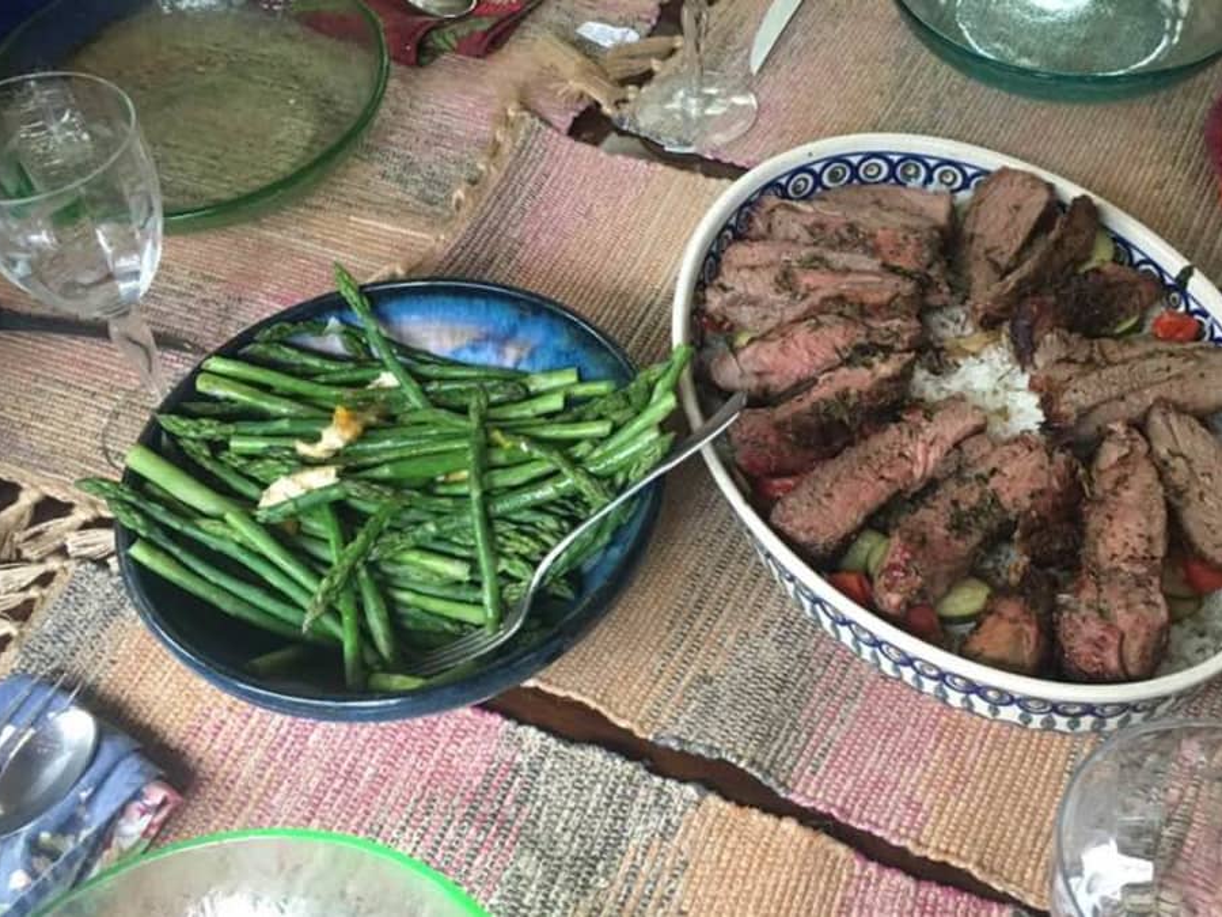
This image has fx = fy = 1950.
What's the end-to-end length of the serving fork seen at column 558, row 549? [cm] Roughly is fine. Don't use digits.
Answer:
Twenty-one centimetres
